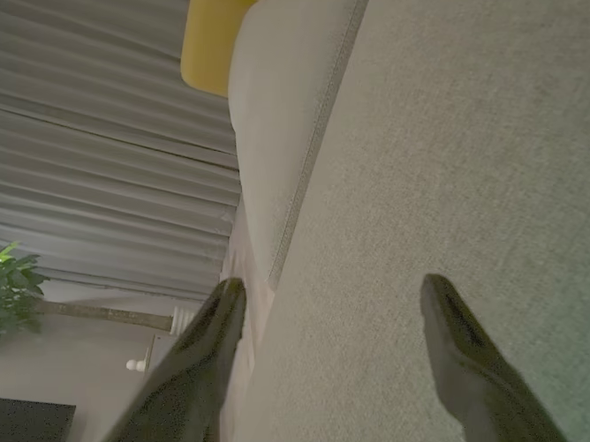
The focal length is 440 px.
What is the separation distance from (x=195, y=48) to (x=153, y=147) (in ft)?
3.83

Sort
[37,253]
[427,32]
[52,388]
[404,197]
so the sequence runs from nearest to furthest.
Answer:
1. [404,197]
2. [427,32]
3. [52,388]
4. [37,253]

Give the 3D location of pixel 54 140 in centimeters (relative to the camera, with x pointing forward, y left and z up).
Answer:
(360.6, 188.5, 62.4)

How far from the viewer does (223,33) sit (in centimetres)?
272.6

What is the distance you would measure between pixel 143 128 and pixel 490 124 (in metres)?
3.79

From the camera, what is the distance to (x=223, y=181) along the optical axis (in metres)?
3.90

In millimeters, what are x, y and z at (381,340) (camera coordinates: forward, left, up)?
(201, -41, -57)

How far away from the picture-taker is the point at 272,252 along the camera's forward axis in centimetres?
69.6

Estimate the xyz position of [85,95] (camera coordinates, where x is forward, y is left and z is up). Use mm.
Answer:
(3519, 1596, 951)

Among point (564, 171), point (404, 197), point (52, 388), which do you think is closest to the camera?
point (564, 171)

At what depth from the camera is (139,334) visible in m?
3.62

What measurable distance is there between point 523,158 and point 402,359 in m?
0.10

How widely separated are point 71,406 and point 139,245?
5.193 feet

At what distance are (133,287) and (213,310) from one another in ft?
14.32

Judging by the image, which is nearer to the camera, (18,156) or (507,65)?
(507,65)

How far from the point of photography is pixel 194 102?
11.923 ft

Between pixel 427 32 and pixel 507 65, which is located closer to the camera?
pixel 507 65

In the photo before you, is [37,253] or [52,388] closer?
[52,388]

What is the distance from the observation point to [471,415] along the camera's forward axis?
0.07 meters

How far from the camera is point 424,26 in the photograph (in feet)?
0.78

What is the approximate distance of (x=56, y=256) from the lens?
3.96 metres

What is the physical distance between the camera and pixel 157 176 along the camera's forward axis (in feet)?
12.51

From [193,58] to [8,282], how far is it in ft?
6.65
